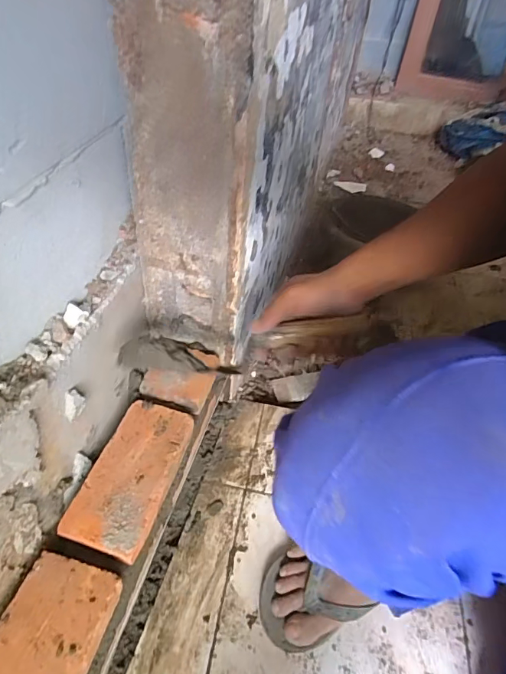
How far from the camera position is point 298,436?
25.0 centimetres

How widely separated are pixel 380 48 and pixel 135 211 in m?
1.821

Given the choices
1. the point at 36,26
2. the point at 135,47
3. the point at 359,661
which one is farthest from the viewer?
the point at 359,661

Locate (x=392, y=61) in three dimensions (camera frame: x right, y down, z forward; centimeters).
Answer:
(58.4, -115.6, 187.8)

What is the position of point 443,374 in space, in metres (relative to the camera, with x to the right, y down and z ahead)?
(0.100, 0.020, 0.232)

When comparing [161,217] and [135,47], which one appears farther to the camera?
[161,217]

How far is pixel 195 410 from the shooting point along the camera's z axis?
60.1 cm

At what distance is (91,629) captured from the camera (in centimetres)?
39.9

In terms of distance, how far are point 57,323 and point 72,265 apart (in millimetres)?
68

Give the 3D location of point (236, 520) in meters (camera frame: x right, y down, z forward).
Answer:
(-0.023, 0.263, 0.613)

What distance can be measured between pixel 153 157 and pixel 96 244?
0.123 metres

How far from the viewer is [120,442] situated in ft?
1.780

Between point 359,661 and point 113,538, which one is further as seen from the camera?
point 359,661

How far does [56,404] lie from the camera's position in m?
0.456

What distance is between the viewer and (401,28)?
1.833 meters

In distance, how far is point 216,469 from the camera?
2.188ft

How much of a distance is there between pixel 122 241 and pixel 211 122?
19.9cm

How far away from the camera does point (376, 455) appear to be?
8.35 inches

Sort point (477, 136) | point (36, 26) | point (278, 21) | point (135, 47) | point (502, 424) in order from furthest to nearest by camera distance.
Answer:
point (477, 136)
point (278, 21)
point (135, 47)
point (36, 26)
point (502, 424)

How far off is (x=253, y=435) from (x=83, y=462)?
285mm

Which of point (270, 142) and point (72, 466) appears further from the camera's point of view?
point (270, 142)

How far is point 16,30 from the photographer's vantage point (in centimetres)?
34.1

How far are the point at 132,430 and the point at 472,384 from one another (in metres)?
0.432
